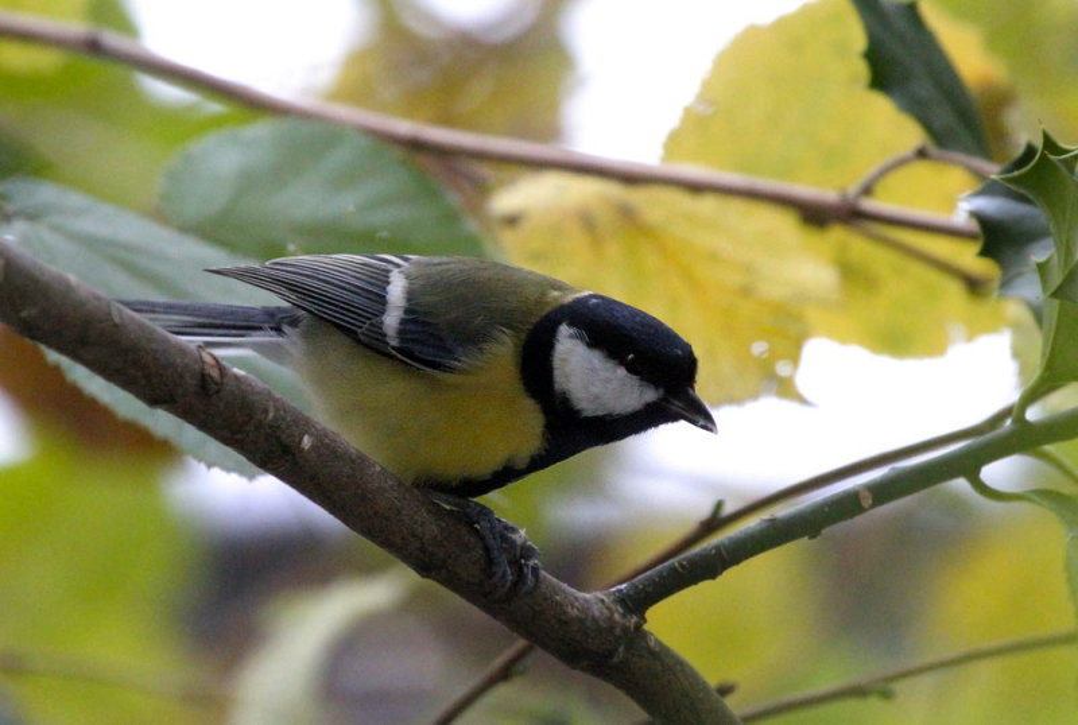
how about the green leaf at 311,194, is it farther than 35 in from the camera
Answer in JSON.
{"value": false}
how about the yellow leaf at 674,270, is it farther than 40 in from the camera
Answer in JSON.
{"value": false}
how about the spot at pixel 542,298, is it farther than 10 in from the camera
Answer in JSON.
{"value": true}
